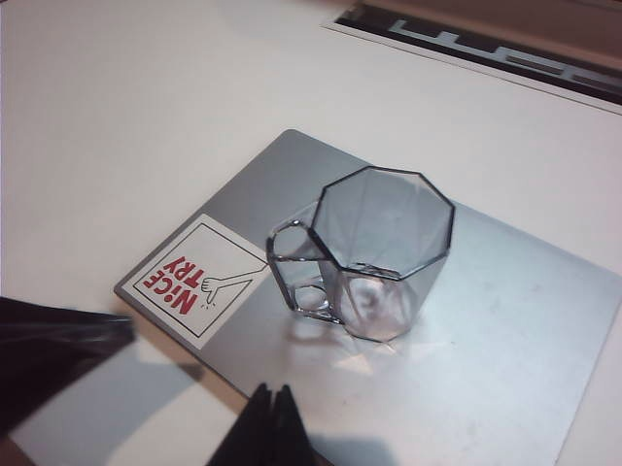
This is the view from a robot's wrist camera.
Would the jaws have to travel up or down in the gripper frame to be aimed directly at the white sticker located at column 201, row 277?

Shift down.

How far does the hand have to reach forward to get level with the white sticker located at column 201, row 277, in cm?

21.9 cm.

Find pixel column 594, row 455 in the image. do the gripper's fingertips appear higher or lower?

The gripper's fingertips are higher in the image.

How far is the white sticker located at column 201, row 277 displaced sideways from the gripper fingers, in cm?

Estimate: 8.8 cm left.

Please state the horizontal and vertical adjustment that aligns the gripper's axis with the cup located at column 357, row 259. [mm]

It's 36 mm right and 120 mm down in the gripper's frame.

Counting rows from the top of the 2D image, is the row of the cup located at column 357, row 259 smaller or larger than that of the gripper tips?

The row number is smaller for the cup located at column 357, row 259.

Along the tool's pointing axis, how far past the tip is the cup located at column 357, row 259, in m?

0.225 m along the approach axis.

